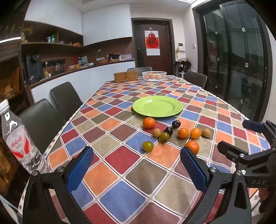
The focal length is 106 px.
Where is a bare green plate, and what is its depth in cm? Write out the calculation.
Pixel: (157, 106)
Edges: (132, 105), (183, 108)
Apparent span = sqrt((183 - 132)^2 + (108 - 105)^2) = 51 px
True span: about 22.1 cm
Distance from the camera = focal length * true span / apparent span = 106 * 22.1 / 51 = 45.9 cm
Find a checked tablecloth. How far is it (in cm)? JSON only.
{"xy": [120, 172], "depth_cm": 21.2}
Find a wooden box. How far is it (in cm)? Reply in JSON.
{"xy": [125, 76], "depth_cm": 106.4}
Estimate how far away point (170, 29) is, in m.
1.809
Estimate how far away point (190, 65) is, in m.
1.939
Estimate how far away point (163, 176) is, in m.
0.193
